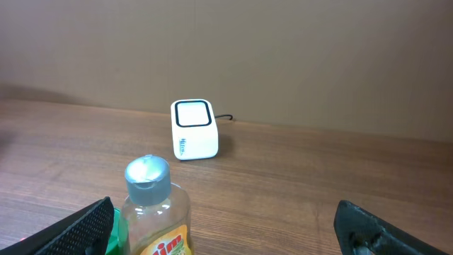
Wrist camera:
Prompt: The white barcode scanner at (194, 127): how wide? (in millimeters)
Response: 89

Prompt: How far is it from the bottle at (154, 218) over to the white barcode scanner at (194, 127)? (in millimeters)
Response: 303

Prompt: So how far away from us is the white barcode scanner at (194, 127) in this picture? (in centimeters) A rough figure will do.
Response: 46

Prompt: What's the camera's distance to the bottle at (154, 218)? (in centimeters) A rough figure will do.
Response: 17

